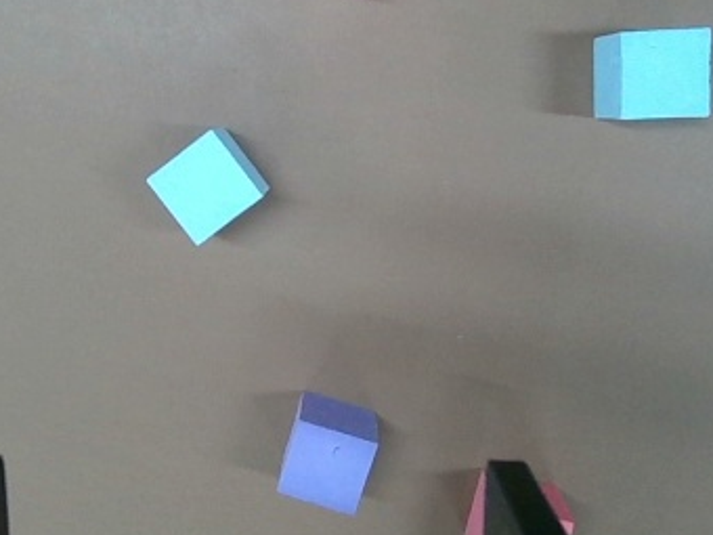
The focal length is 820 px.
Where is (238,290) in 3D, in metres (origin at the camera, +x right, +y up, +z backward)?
(-0.094, -0.018, -0.643)

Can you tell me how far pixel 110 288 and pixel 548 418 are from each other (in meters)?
0.36

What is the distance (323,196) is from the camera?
2.063 feet

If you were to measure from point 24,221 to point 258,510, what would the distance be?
0.30 m

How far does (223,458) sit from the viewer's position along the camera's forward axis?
67.1 centimetres

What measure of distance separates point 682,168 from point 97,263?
45.8 centimetres

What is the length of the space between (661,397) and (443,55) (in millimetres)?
318

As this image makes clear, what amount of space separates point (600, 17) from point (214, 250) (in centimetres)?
34.2

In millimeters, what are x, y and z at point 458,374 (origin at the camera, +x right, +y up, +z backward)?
(79, -83, -659)

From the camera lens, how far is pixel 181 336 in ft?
2.13

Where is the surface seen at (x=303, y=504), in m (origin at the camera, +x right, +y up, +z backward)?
(-0.045, -0.193, -0.680)

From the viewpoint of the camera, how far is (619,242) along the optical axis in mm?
639

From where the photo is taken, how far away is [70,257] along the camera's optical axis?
25.04 inches

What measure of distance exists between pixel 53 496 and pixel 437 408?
0.33 m

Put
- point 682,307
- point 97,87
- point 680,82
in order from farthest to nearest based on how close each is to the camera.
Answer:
point 682,307 → point 97,87 → point 680,82

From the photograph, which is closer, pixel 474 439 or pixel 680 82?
pixel 680 82

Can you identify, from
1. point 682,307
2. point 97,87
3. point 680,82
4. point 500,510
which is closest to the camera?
point 500,510

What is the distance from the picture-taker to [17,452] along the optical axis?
0.67 meters

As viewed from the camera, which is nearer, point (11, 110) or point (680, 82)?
point (680, 82)

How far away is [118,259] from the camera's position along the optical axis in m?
0.64

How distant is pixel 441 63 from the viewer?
610 mm

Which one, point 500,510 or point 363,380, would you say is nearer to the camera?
point 500,510

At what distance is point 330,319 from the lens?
0.65 m
